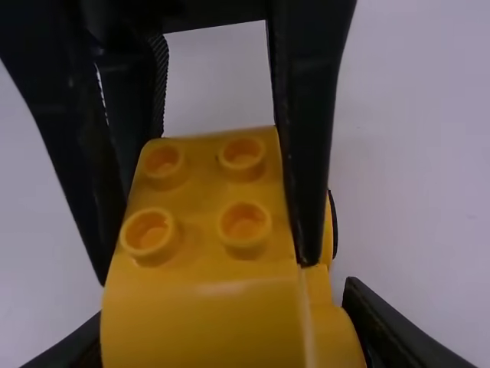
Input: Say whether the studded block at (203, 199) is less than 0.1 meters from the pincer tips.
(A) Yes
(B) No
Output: A
